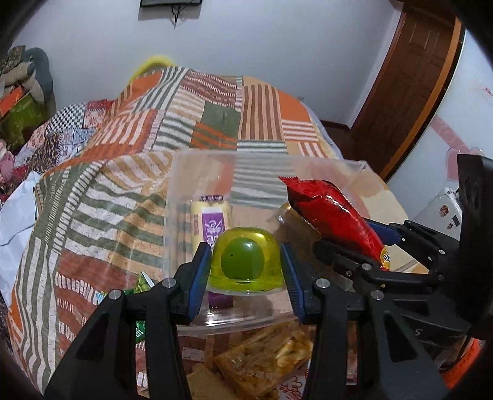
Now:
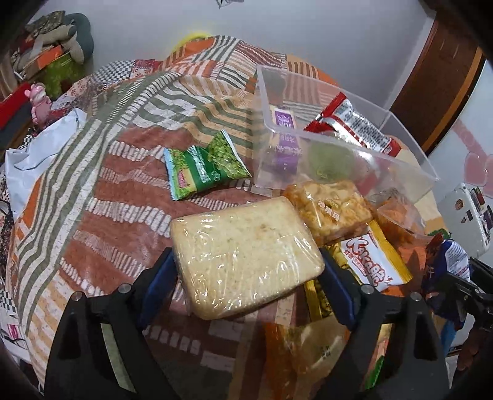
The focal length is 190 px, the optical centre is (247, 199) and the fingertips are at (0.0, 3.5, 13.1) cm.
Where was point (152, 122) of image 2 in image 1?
[82, 245]
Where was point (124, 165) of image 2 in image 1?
[72, 295]
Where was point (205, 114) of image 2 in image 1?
[128, 233]
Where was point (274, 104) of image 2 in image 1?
[203, 198]
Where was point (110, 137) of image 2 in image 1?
[51, 267]
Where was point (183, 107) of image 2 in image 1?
[107, 220]
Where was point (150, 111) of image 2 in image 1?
[77, 229]
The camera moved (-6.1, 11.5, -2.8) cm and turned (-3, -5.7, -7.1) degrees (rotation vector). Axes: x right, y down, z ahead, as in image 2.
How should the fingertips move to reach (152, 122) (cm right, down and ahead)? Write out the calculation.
Same point in image 1: (82, 245)
Lens distortion: too large to triangulate
Depth ≈ 19.3 cm
Right of the camera ≈ -11.3 cm
Down from the camera ≈ -9.2 cm
Offset = (right, down, depth) - fingertips = (-11.3, -9.2, 19.3) - (0.0, 3.5, 13.1) = (-11.3, -12.7, 6.2) cm
Is that point where the fingertips would close? no
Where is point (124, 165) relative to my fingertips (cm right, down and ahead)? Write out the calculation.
Same point in image 1: (72, 295)
Lens distortion: too large to triangulate
Depth ≈ 16.8 cm
Right of the camera ≈ -13.0 cm
Down from the camera ≈ -3.6 cm
Offset = (right, down, depth) - fingertips = (-13.0, -3.6, 16.8) - (0.0, 3.5, 13.1) = (-13.0, -7.1, 3.7) cm
Is that point where the fingertips would close? no
